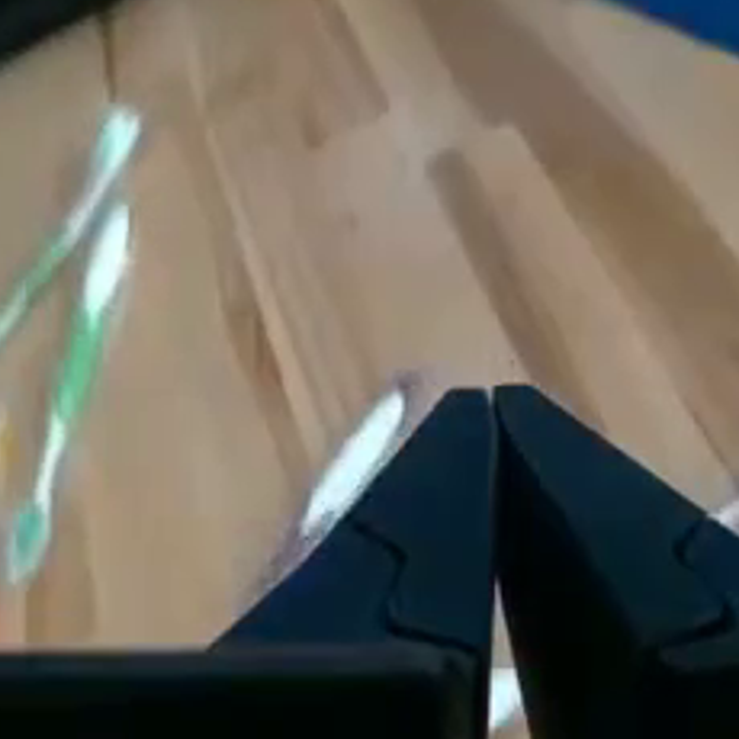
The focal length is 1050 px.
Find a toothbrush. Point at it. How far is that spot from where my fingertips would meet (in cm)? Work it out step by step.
Where the fingertips would meet: at (508, 420), depth ≈ 10.9 cm
Toothbrush: at (110, 249), depth ≈ 47.8 cm
Ahead = object depth - fingertip depth = 47.8 - 10.9 = 36.9 cm
Right of the fingertips ≈ -14.6 cm
Down from the fingertips ≈ -1.6 cm
Distance = √(ahead² + right² + down²) = √(36.9² + (-14.6)² + (-1.6)²) = 39.7 cm
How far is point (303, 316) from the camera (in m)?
0.428
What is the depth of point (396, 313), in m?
0.414
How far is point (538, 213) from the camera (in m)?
0.418
